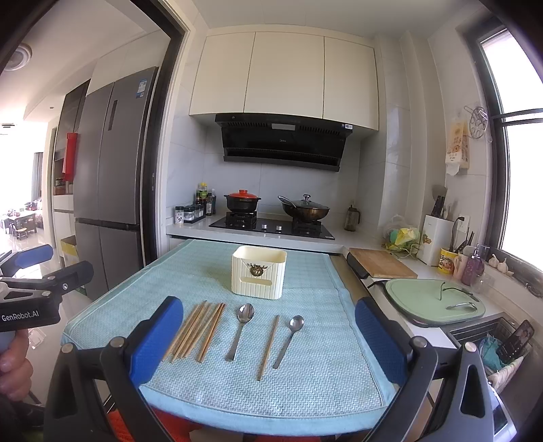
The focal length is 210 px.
* **point (x=108, y=139) z-depth:** 97.3 cm
* **the single chopstick seen at (x=268, y=347) z-depth:** 41.2 cm
* **the holder seen at (x=259, y=272) z-depth:** 59.7 cm
* **the spoon seen at (x=239, y=330) z-depth:** 46.1 cm
* **point (x=263, y=155) z-depth:** 144.5 cm
* **point (x=316, y=115) z-depth:** 109.0 cm
* **more distant of point (x=239, y=221) / point (x=325, y=277):** point (x=239, y=221)
